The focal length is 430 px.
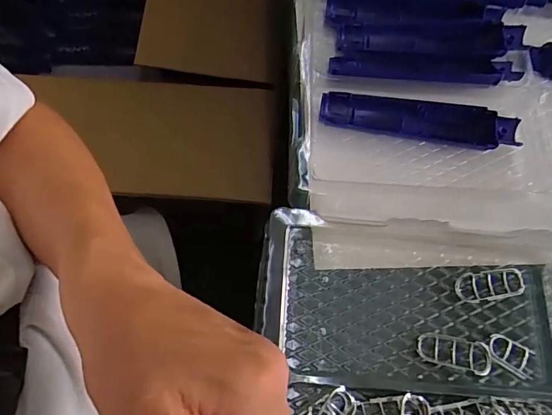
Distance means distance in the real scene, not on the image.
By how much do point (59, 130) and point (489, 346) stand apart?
35.4 centimetres

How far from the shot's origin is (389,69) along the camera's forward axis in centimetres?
39.1

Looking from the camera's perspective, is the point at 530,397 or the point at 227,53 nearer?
the point at 530,397

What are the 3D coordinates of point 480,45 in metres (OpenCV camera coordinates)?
(0.192, -0.152, 0.402)

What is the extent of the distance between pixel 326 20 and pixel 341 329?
0.981 feet

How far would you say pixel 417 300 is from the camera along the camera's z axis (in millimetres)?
328

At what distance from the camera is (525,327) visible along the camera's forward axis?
1.061 feet

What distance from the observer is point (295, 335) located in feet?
1.02

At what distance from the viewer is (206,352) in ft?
0.60

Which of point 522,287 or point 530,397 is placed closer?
point 530,397

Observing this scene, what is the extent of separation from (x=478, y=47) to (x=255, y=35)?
0.61 meters

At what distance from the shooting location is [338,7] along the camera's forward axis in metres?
0.42

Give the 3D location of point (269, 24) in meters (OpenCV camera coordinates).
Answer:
(-0.014, -0.382, 0.898)

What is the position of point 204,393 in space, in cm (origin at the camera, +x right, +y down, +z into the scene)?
(-2.9, 7.6, 17.5)

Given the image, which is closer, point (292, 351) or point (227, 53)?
point (292, 351)

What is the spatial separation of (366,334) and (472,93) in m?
0.24

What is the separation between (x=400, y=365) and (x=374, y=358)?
1.9 centimetres

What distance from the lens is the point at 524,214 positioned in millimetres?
361

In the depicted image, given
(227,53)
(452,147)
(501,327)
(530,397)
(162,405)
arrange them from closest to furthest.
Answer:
(162,405) < (530,397) < (501,327) < (452,147) < (227,53)

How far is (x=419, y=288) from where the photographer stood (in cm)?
33.1

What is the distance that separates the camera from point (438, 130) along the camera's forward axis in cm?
37.9

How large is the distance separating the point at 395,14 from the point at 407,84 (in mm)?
77

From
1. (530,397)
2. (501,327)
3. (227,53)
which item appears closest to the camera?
(530,397)
